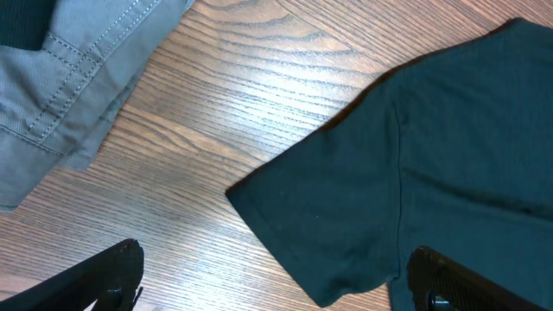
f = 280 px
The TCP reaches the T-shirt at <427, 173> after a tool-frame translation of 6.2 inches right, 2.9 inches down and 7.3 inches forward.
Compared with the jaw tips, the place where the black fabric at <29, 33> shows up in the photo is higher.
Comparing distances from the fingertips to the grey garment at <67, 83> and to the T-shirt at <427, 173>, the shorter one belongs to the grey garment.
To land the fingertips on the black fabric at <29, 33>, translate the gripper 5.0 inches left, 2.6 inches up and 3.3 inches forward.
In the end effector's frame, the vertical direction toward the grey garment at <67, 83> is up.
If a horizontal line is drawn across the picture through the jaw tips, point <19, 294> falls below it.
